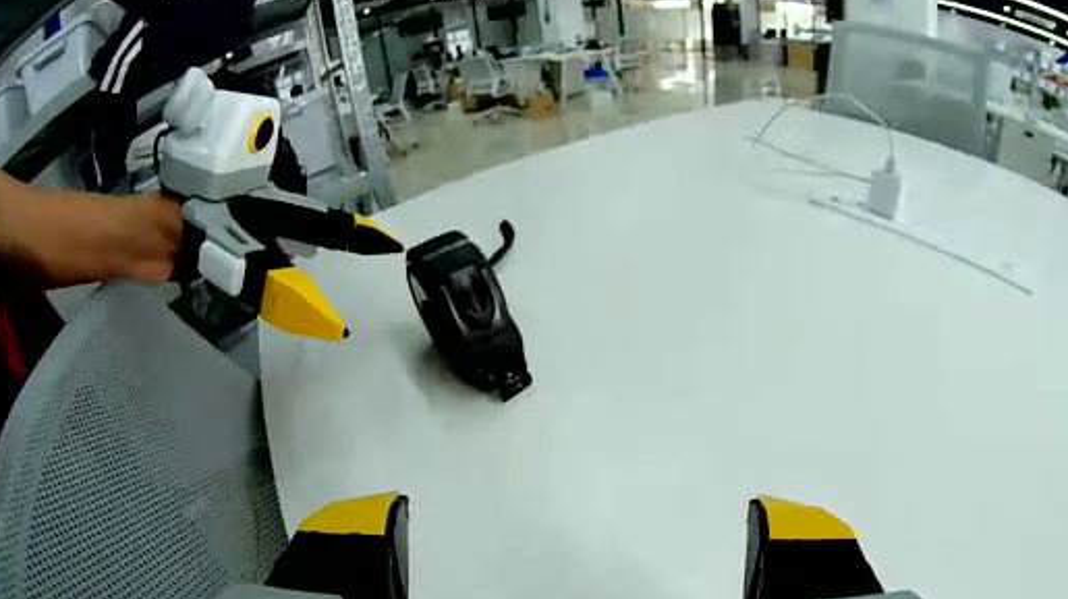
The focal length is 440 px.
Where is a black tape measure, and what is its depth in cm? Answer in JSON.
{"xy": [451, 274], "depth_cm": 24.8}
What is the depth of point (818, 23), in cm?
395.4
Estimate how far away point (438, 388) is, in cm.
27.6
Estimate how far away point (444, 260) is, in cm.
25.6
